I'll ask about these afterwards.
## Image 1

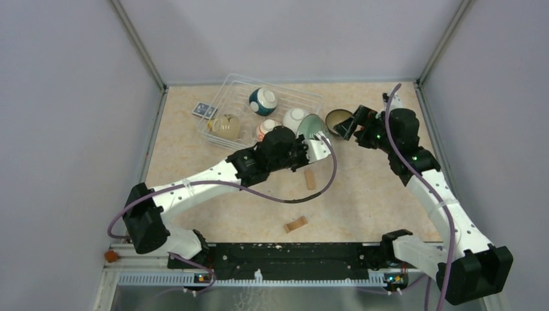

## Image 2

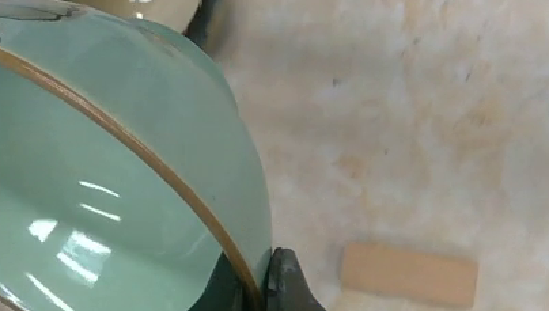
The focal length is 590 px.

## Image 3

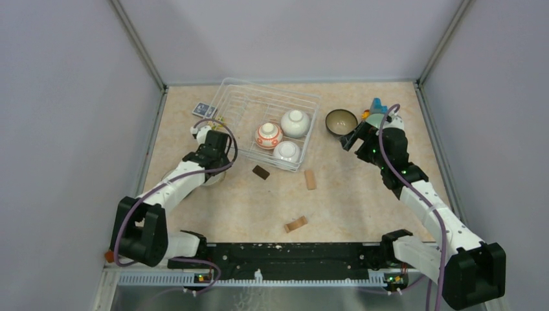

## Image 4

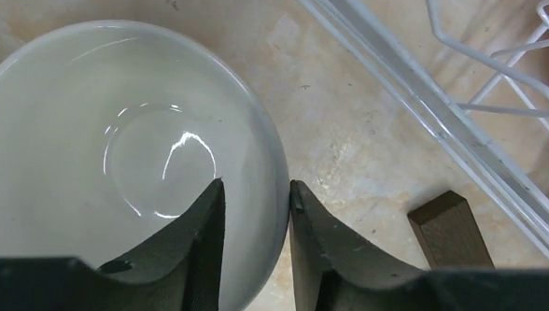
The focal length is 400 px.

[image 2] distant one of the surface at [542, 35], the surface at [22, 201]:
The surface at [542, 35].
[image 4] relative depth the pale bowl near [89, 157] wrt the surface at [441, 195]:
-5.2 cm.
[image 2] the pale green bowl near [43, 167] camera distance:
17.4 cm.
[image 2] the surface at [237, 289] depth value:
11.2 cm.
